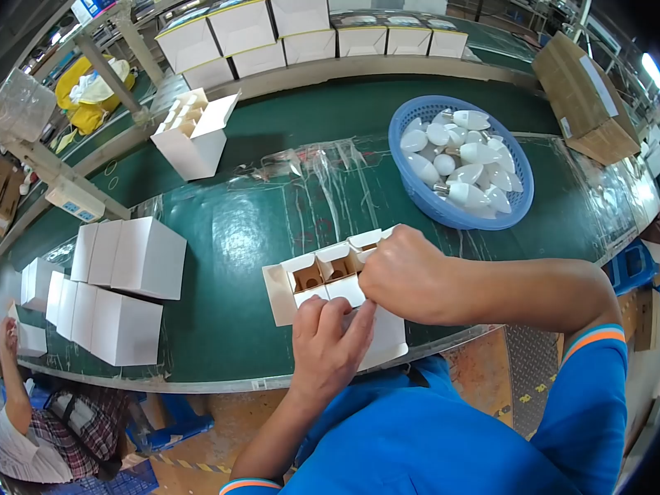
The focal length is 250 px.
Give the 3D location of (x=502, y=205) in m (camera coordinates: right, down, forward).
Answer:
(0.295, -0.071, 0.354)

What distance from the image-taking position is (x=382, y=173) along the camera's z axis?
0.464 metres

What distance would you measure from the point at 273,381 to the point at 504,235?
50.5 centimetres

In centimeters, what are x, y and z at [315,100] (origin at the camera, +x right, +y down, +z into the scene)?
(-3.5, -40.9, 61.9)

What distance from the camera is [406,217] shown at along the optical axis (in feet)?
1.431

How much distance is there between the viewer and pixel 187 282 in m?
0.406

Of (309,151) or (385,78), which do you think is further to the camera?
(385,78)

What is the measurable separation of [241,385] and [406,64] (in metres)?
0.851

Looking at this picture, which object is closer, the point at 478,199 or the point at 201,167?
the point at 478,199

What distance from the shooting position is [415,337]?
0.368 metres

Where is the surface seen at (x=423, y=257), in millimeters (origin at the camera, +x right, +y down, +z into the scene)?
(80, 8, 205)

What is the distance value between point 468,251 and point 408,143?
0.218 meters

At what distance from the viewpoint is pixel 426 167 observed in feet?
1.199

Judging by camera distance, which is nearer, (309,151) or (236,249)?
(236,249)

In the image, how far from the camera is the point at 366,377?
37.8cm

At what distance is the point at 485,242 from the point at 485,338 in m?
0.927

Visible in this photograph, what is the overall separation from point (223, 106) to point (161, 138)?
130mm

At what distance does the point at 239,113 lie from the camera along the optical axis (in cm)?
56.8

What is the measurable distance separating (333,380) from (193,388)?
0.930ft

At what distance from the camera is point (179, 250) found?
39.9cm

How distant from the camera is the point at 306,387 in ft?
0.812
